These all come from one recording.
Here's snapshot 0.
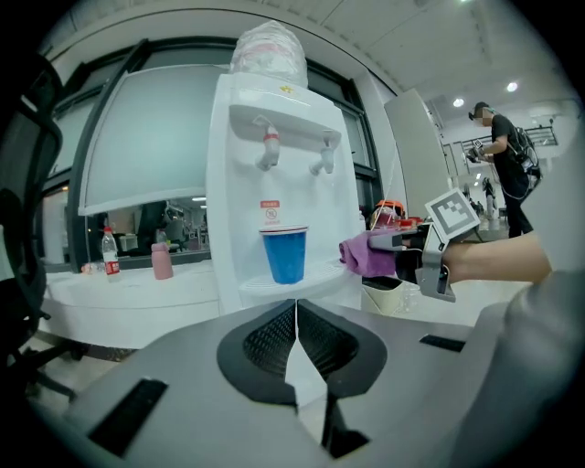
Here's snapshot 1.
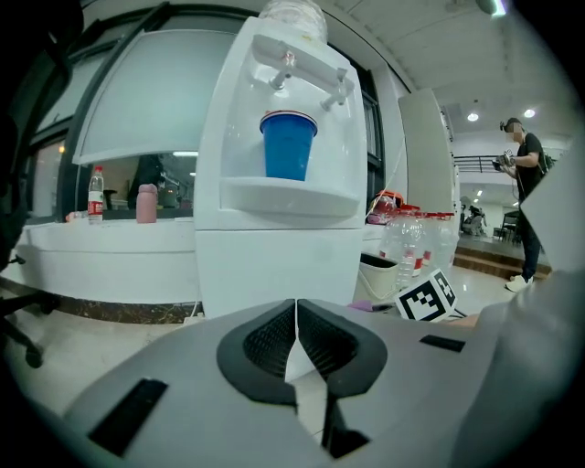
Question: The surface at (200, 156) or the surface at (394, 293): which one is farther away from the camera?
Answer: the surface at (394, 293)

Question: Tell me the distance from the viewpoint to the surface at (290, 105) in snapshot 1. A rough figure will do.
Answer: ~19 centimetres

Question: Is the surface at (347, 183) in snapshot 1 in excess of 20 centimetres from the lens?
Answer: yes

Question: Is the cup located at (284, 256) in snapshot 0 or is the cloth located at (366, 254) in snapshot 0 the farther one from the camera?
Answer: the cloth

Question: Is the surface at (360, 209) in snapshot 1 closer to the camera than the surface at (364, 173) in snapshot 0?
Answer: yes

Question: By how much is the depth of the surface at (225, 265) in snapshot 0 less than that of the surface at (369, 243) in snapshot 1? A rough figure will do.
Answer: 65 centimetres

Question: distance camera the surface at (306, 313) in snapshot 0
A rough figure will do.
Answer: ~9 centimetres

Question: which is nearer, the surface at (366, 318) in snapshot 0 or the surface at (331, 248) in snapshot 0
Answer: the surface at (366, 318) in snapshot 0

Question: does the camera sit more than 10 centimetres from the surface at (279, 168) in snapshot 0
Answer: yes

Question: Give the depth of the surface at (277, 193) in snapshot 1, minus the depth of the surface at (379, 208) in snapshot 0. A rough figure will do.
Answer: -98 centimetres

